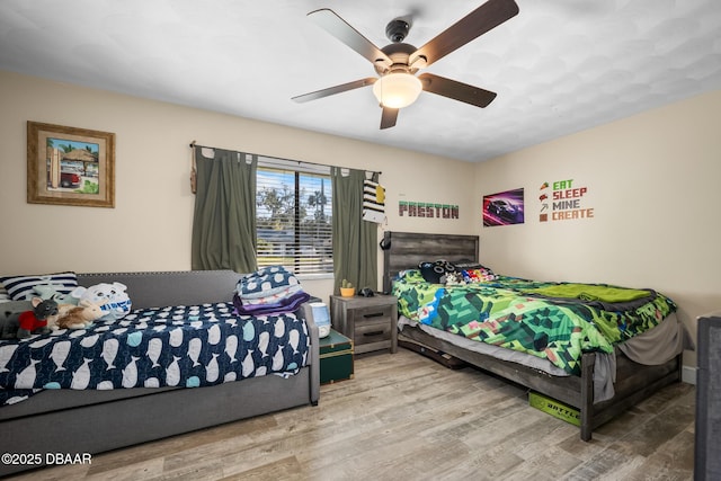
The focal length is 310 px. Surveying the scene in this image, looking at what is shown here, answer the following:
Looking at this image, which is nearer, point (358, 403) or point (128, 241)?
point (358, 403)

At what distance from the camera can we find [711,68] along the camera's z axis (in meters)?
2.21

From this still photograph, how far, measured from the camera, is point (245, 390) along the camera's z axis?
200cm

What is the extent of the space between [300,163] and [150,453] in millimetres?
2668

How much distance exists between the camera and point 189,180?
2.88 metres

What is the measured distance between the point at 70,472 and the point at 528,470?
92.6 inches

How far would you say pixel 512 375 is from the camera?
7.60ft

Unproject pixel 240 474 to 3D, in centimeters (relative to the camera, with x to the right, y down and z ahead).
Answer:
(-60, 118, 154)

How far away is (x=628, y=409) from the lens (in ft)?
7.20

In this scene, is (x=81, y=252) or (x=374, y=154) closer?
(x=81, y=252)

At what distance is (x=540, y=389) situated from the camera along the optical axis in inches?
84.3

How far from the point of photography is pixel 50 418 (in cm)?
158

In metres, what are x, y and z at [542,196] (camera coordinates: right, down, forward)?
(2.24, -0.54, 3.77)

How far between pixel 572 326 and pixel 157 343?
99.2 inches

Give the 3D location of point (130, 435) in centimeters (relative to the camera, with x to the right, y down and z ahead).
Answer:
(-130, 110, 173)

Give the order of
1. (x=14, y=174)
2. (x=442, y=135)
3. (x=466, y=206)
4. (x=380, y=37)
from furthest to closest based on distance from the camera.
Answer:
(x=466, y=206) → (x=442, y=135) → (x=14, y=174) → (x=380, y=37)

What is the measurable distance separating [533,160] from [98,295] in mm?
4606

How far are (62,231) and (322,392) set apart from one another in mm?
2437

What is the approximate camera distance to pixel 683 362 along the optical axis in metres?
2.68

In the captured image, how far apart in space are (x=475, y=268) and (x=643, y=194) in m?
1.74

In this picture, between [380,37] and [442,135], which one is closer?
[380,37]

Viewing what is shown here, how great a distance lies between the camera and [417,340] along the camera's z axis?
332 centimetres

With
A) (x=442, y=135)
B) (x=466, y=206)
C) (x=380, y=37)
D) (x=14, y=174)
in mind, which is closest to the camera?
(x=380, y=37)
